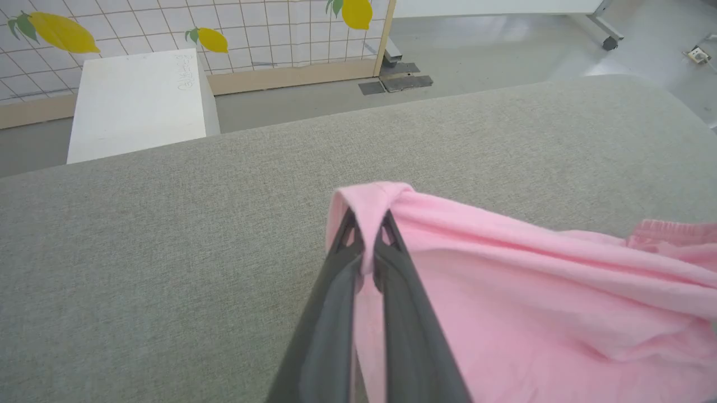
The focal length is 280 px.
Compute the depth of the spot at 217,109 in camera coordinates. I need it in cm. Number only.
70.6
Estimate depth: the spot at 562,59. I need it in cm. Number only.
107.1
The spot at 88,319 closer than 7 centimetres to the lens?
Nope
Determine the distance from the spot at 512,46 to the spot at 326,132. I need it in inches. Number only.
45.1
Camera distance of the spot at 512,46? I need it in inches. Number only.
41.8
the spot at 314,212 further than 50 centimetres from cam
Nope
